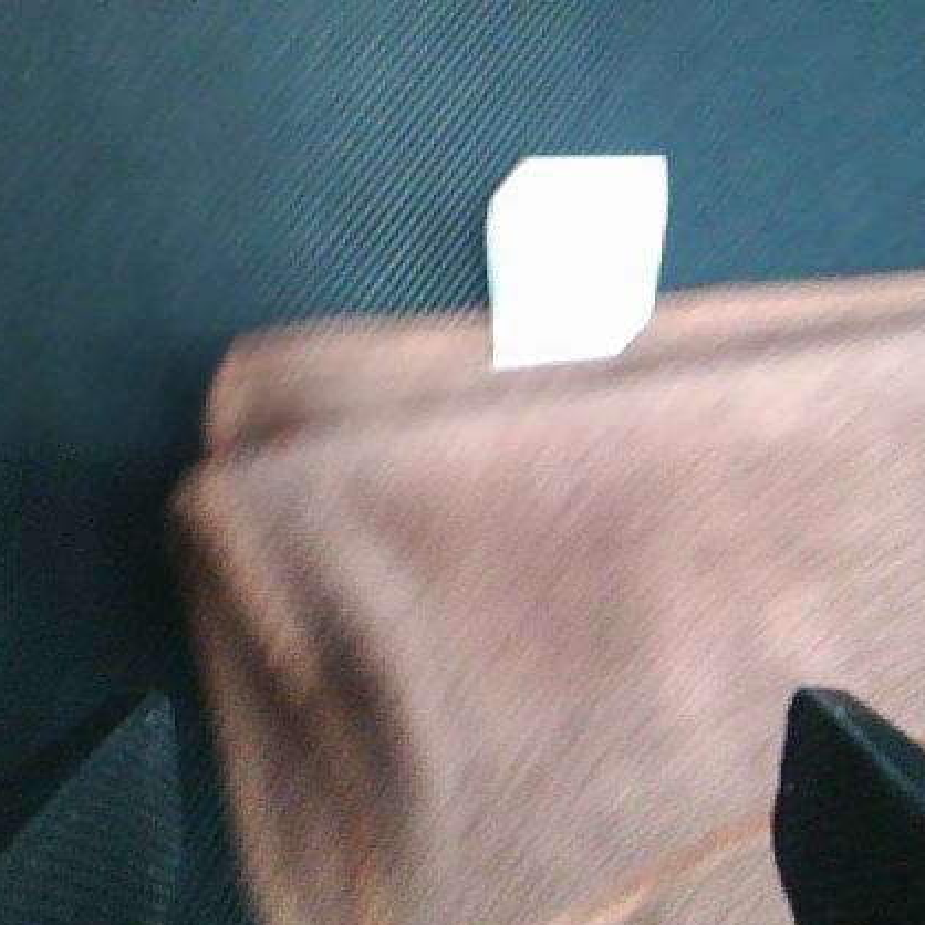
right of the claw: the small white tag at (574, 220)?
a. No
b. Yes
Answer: b
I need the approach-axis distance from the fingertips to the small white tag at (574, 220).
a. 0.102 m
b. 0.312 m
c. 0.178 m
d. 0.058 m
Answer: a
